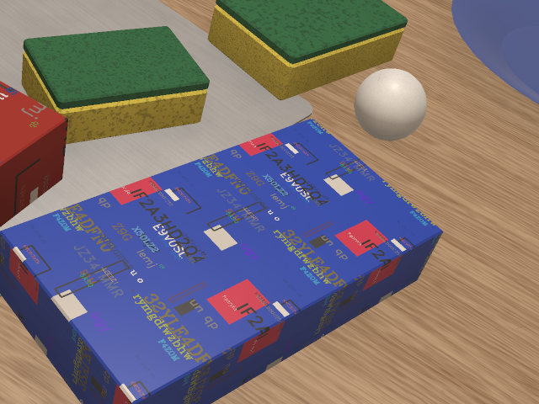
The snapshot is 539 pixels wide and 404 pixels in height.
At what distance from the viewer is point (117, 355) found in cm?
29.7

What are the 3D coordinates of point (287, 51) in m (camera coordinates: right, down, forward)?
(0.011, -0.088, 0.482)

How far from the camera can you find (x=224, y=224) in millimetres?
360

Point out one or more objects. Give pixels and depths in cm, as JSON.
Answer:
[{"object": "sponge", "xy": [115, 81], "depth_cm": 42.7}]

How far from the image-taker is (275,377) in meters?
0.355

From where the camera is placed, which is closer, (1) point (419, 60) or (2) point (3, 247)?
(2) point (3, 247)

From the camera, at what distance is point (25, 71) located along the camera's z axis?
0.441 m

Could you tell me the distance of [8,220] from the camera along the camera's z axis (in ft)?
1.246

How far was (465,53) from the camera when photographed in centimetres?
60.7

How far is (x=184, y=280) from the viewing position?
33.1 cm

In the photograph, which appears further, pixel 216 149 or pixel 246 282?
pixel 216 149

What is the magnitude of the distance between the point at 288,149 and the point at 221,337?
0.126 meters

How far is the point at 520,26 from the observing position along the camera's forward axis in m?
0.652

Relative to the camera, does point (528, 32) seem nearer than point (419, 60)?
No

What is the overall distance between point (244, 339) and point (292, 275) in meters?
0.042

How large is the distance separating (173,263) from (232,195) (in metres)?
0.052

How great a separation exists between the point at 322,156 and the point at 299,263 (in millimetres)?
77

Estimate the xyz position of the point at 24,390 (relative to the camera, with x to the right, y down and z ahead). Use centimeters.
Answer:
(-9.5, 7.3, 32.2)
